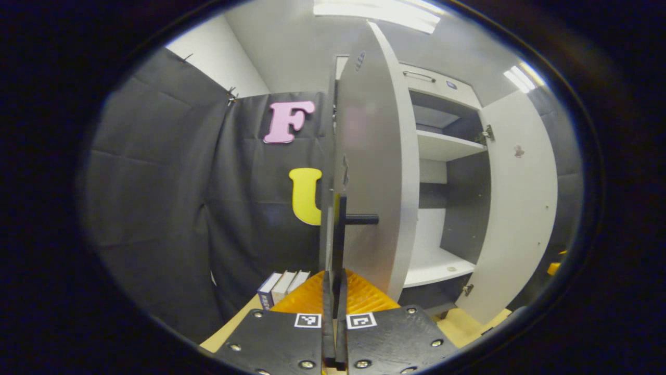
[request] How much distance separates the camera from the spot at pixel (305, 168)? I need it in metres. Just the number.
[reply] 0.757
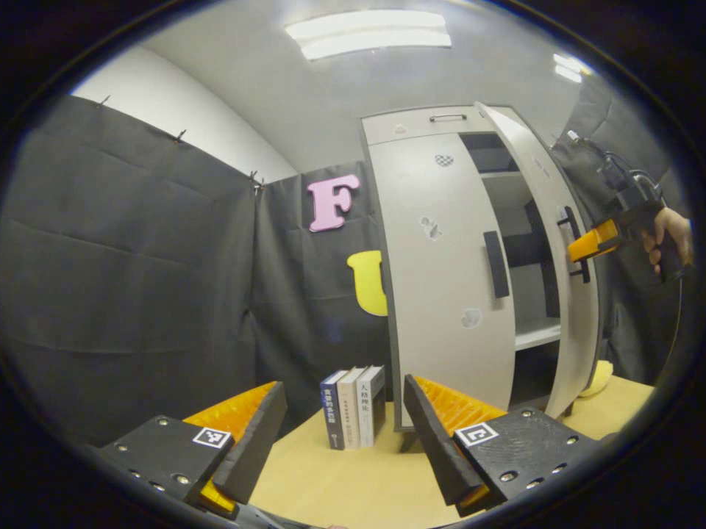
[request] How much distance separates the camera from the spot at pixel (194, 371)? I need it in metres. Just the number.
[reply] 0.659
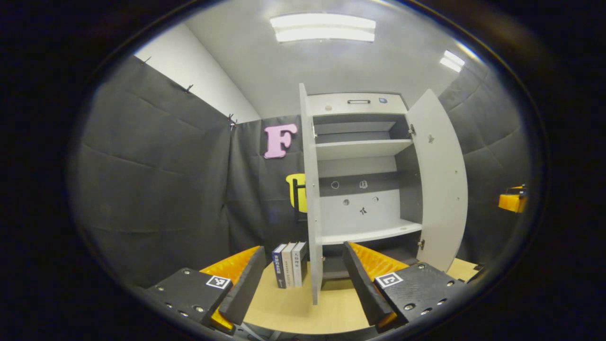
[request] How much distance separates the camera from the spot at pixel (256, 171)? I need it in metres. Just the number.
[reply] 1.122
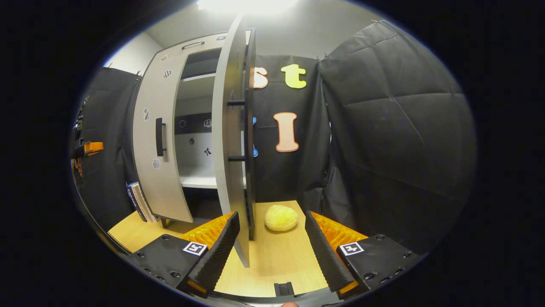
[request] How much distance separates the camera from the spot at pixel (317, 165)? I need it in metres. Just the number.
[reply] 0.296
